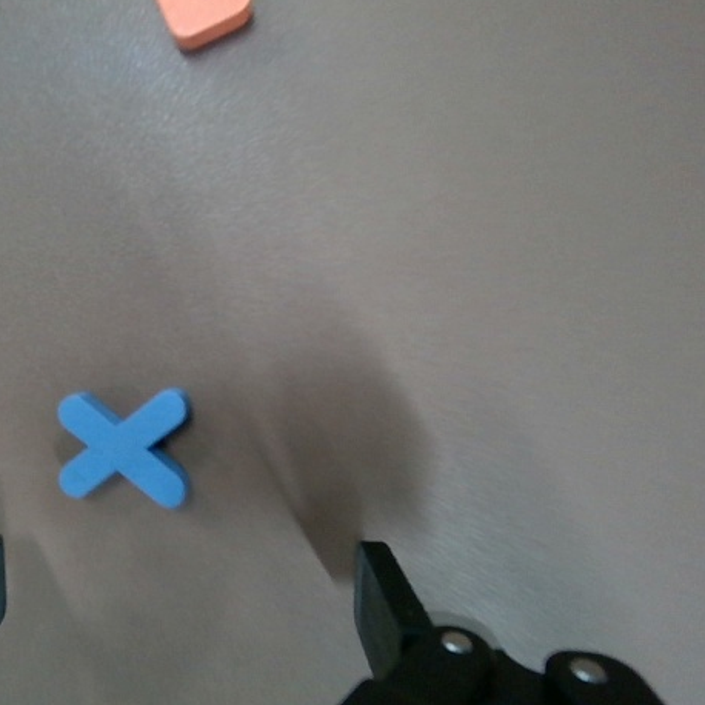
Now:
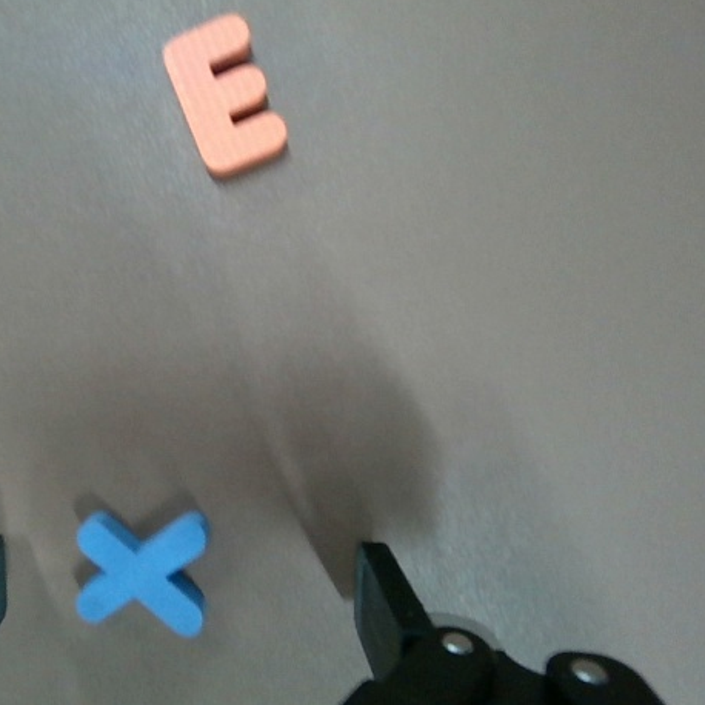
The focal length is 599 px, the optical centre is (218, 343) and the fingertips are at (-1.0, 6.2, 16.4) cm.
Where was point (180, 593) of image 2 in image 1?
[162, 464]
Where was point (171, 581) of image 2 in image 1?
[152, 452]
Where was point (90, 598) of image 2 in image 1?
[72, 472]
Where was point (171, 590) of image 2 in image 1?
[153, 462]
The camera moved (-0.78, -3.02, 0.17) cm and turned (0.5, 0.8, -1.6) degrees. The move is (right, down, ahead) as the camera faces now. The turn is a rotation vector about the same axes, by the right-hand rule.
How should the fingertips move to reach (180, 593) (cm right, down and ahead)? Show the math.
In image 1: (162, 464)
Lens distortion: small
With the camera's turn undone = (162, 464) rotated by (-0.5, -0.8, 1.6) degrees = (150, 468)
Parallax in y = 468 - 593 = -125 px
Pixels from centre = 468 - 343 = 125 px
Depth = (focal length × move down - pixels from centre × move ahead) / parallax = (599 × (-3.02) - 125 × 0.17) / (-125) = (-1808.98 - 21.25) / (-125) = -1830.23 / (-125) = 14.6 cm
Right of the camera = (x - centre x) × depth / focal length = (180 - 218) × 14.6 / 599 = -0.9 cm
Down from the camera = (y - centre y) × depth / focal length = (593 - 343) × 14.6 / 599 = 6.1 cm
From the fingertips = (right, down, depth) - fingertips = (-0.9, 6.1, 14.6) - (-1.0, 6.2, 16.4) = (0.1, -0.1, -1.8) cm
Between the fingers? yes
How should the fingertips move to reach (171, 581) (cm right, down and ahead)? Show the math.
In image 1: (152, 452)
Lens distortion: small
With the camera's turn undone = (152, 452) rotated by (-0.5, -0.8, 1.6) degrees = (140, 456)
Parallax in y = 456 - 581 = -125 px
Pixels from centre = 456 - 343 = 113 px
Depth = (focal length × move down - pixels from centre × move ahead) / parallax = (599 × (-3.02) - 113 × 0.17) / (-125) = (-1808.98 - 19.21) / (-125) = -1828.19 / (-125) = 14.6 cm
Right of the camera = (x - centre x) × depth / focal length = (171 - 218) × 14.6 / 599 = -1.1 cm
Down from the camera = (y - centre y) × depth / focal length = (581 - 343) × 14.6 / 599 = 5.8 cm
From the fingertips = (right, down, depth) - fingertips = (-1.1, 5.8, 14.6) - (-1.0, 6.2, 16.4) = (-0.1, -0.4, -1.8) cm
Between the fingers? yes
